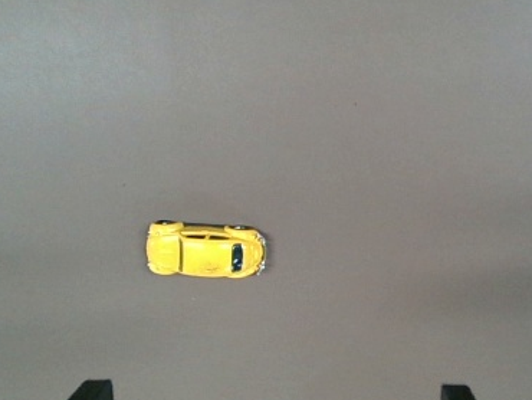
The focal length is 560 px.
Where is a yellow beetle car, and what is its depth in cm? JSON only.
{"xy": [179, 248], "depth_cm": 49.3}
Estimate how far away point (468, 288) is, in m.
0.523
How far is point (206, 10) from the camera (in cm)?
48.5
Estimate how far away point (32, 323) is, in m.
0.539
